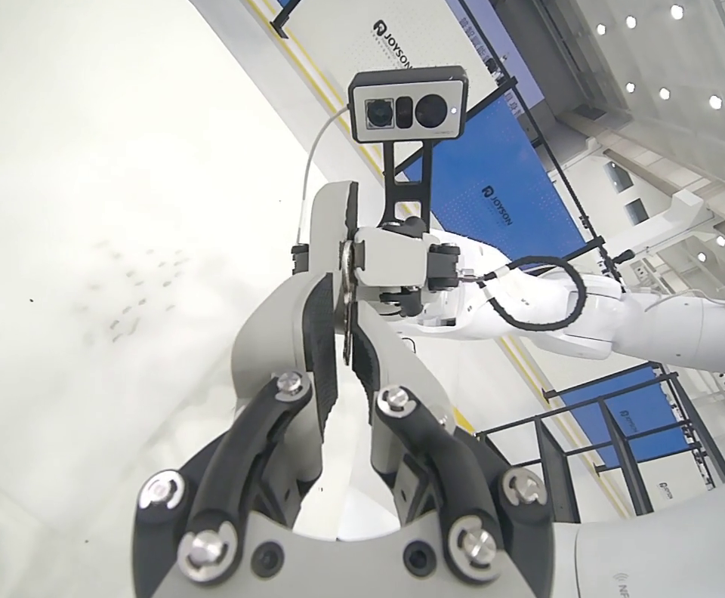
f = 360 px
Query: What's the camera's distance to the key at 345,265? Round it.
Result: 13 centimeters or so.
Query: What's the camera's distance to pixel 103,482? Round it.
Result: 21 centimeters or so.
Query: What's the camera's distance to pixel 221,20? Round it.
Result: 194 centimeters or so.
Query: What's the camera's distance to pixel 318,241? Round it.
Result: 14 centimeters or so.
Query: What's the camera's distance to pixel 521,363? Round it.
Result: 349 centimeters or so.
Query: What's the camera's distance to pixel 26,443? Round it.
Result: 19 centimeters or so.
